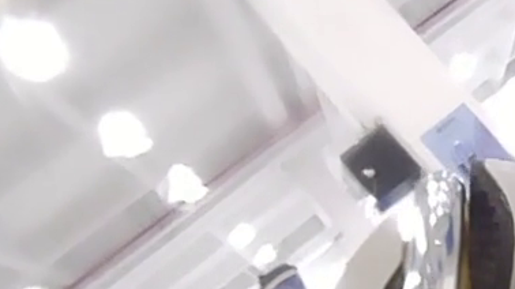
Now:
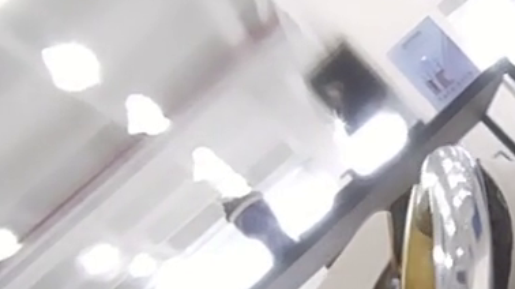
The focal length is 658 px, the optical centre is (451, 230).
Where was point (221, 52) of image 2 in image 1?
[261, 130]
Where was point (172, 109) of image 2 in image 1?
[211, 181]
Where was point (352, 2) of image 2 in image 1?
[391, 87]
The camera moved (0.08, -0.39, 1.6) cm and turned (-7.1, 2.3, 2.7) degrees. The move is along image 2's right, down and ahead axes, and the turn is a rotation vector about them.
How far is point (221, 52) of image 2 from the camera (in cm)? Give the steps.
Match in image 1: (261, 130)
Lens distortion: small
Corrected for the turn = (261, 130) rotated by (7.1, -2.3, -2.7) degrees = (220, 53)
Shift in x = 220 − 221 = -1 px, too small to triangulate
Estimated depth ≈ 407.0 cm
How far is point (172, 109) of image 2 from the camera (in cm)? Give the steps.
Match in image 1: (211, 181)
Lens distortion: small
Corrected for the turn = (211, 181) rotated by (7.1, -2.3, -2.7) degrees = (172, 109)
Shift in x = 172 − 172 = 0 px, too small to triangulate
Estimated depth ≈ 421.2 cm
